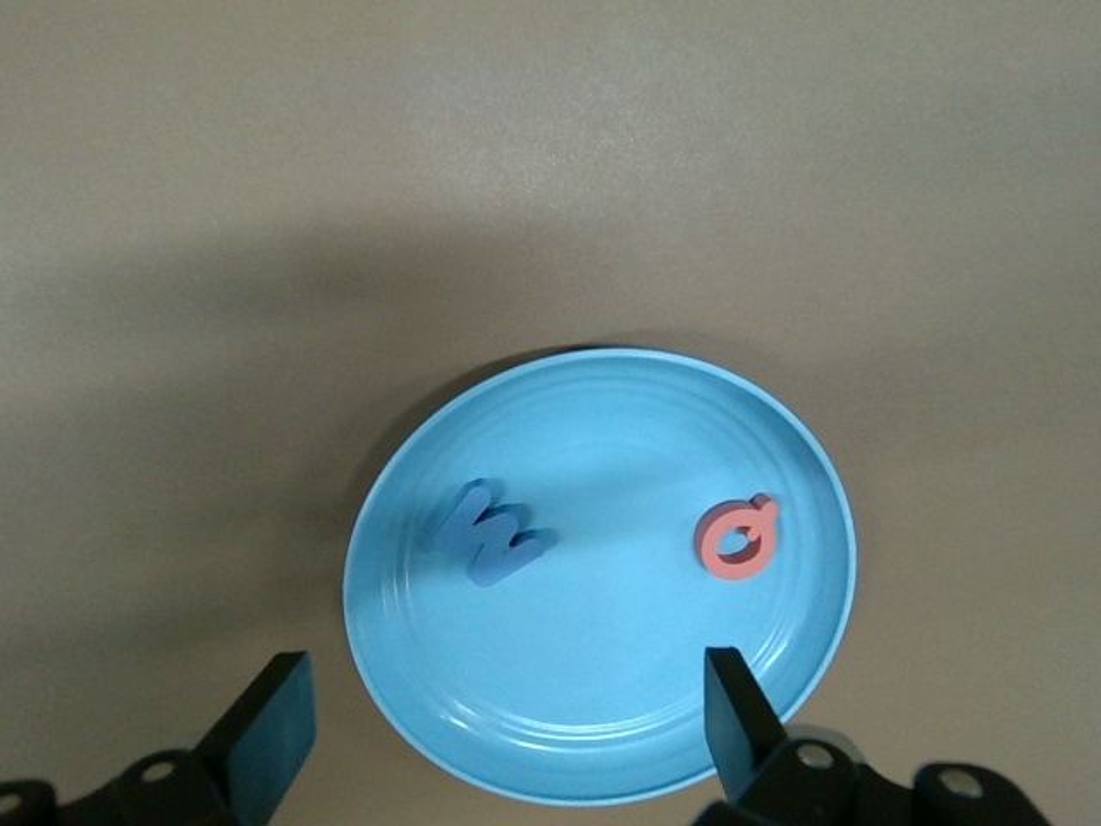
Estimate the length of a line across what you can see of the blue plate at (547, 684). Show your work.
Real size ≈ 19.5 cm
Edge pixels: (393, 723), (802, 426)
Size in pixels = √((802 − 393)² + (723 − 426)²) = 505 px
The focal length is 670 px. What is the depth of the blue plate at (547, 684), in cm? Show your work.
Depth = focal length × real size / size in pixels = 670 × 19.5 / 505 = 25.9 cm
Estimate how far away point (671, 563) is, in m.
0.276
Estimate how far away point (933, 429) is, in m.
0.274
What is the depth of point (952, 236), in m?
0.252
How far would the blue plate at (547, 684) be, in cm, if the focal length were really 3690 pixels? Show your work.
Depth = focal length × real size / size in pixels = 3690 × 19.5 / 505 = 142.5 cm
